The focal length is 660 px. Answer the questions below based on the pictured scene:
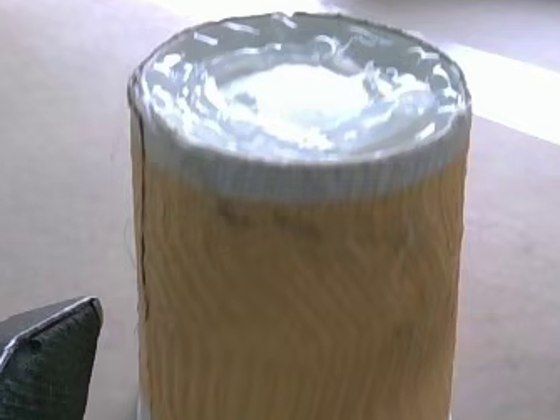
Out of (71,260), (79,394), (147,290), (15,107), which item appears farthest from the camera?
(15,107)

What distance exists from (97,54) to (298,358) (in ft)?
0.835

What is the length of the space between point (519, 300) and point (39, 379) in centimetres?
14.5

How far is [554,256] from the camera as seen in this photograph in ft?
0.659

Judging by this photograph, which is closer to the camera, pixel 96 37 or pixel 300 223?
pixel 300 223

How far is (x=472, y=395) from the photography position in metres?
0.159

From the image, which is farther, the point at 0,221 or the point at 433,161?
the point at 0,221

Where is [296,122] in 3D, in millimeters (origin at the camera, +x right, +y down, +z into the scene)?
(3, -13, 100)

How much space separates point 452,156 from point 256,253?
3.8cm

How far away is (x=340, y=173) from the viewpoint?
91 mm

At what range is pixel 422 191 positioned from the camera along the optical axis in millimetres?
101

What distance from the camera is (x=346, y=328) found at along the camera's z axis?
10.1 cm

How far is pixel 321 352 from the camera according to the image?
0.335ft

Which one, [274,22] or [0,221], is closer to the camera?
[274,22]

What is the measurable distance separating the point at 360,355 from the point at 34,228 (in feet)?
0.455

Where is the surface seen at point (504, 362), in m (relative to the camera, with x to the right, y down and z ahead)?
(0.058, 0.039, 0.168)

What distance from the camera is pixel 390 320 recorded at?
10.4 centimetres

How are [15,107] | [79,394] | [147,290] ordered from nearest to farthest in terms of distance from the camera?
[79,394] < [147,290] < [15,107]

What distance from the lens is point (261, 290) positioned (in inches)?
3.84

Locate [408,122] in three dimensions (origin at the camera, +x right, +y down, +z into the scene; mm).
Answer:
(20, -13, 102)

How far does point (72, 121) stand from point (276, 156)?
0.637 ft

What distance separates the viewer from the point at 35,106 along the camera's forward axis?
27.6 cm
